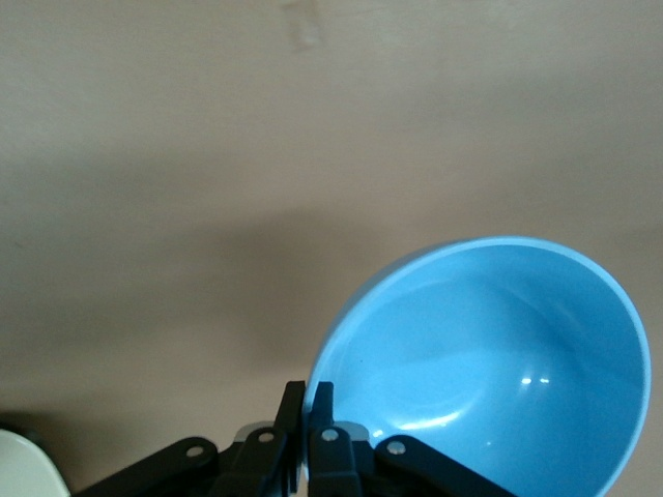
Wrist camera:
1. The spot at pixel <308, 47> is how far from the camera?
approx. 269 mm
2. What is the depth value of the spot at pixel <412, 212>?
approx. 324 mm
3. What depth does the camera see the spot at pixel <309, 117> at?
approx. 286 mm
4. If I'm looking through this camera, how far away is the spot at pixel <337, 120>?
approx. 289 mm
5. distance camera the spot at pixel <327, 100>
approx. 284 mm
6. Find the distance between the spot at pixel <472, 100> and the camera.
approx. 299 mm
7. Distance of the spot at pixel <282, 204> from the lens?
approx. 305 mm
